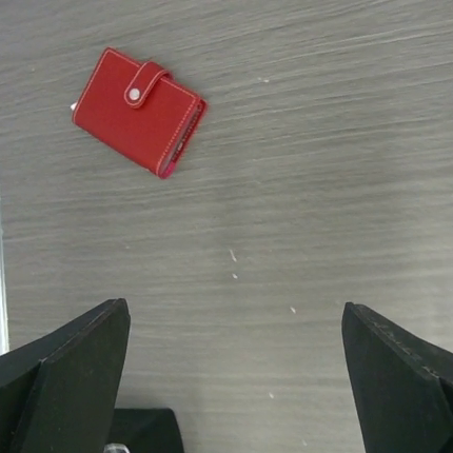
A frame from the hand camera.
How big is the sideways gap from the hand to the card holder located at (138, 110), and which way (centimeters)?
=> left by 8.4
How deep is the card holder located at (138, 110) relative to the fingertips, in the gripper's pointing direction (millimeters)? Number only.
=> 261
